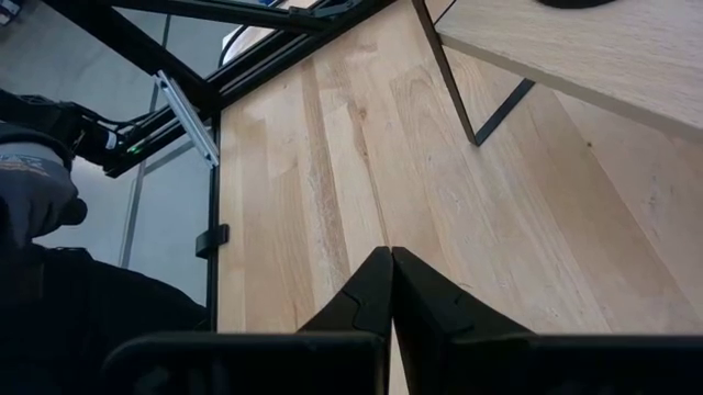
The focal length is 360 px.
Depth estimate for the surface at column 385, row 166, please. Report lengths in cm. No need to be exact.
38
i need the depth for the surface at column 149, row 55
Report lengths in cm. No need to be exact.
48
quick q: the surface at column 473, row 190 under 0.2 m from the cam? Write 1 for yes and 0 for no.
0
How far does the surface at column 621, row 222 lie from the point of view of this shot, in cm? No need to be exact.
26
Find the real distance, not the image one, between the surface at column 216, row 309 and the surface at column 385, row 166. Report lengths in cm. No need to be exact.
26
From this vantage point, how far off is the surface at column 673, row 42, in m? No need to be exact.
0.15
